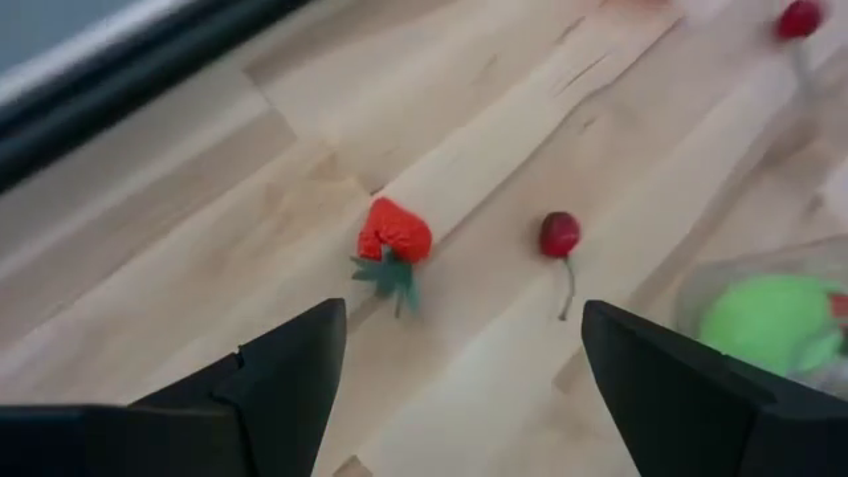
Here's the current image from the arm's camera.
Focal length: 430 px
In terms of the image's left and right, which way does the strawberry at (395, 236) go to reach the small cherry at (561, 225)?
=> right
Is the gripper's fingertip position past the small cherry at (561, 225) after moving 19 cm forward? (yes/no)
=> Yes
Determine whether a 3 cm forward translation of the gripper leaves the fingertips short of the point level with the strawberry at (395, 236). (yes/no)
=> Yes
